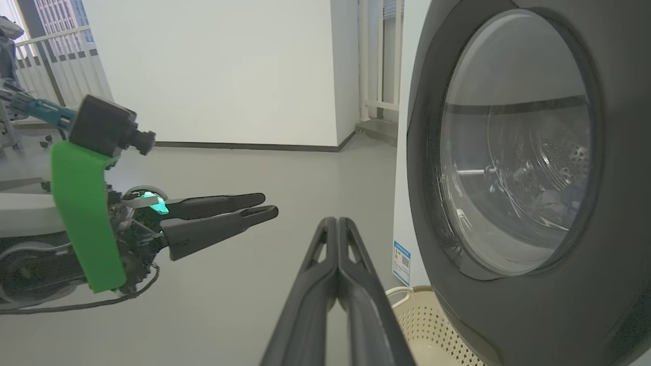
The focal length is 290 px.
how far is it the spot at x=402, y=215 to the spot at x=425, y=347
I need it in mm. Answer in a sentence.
The distance of the spot at x=402, y=215 from the spot at x=425, y=347 is about 271 mm.
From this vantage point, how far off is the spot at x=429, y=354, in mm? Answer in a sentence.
The distance from the camera to the spot at x=429, y=354 is 558 mm.
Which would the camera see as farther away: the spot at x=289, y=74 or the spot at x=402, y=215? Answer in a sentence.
For the spot at x=289, y=74 versus the spot at x=402, y=215, the deeper object is the spot at x=289, y=74.
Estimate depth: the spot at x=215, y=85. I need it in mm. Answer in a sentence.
From the viewpoint of this photo, the spot at x=215, y=85 is 1739 mm away.
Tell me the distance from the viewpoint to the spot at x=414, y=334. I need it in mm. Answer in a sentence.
The z-distance from the camera to the spot at x=414, y=334 is 594 mm.
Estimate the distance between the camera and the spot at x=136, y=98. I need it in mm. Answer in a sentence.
From where the picture was taken, the spot at x=136, y=98 is about 1842 mm away.
